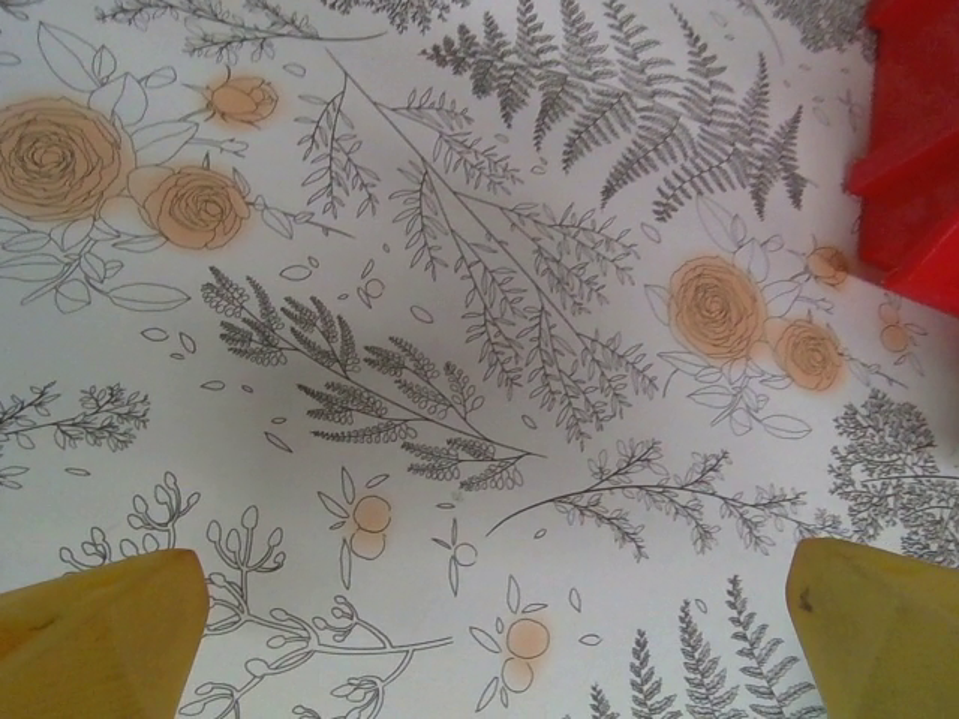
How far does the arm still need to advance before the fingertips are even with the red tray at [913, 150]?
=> Still 150 mm.
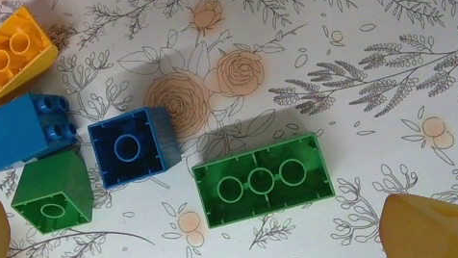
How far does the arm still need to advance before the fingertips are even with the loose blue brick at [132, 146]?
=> Still 84 mm.
